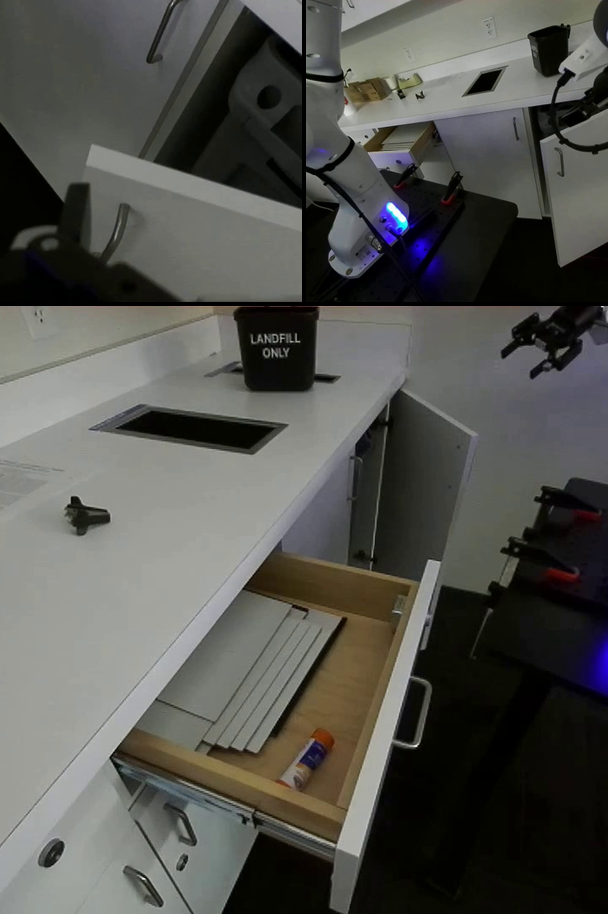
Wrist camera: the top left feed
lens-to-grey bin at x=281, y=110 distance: 509 millimetres
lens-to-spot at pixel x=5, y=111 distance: 1045 millimetres
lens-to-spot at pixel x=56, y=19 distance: 728 millimetres
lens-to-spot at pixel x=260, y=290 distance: 280 millimetres
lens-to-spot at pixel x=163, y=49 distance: 585 millimetres
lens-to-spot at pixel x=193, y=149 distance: 741 millimetres
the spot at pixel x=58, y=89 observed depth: 819 millimetres
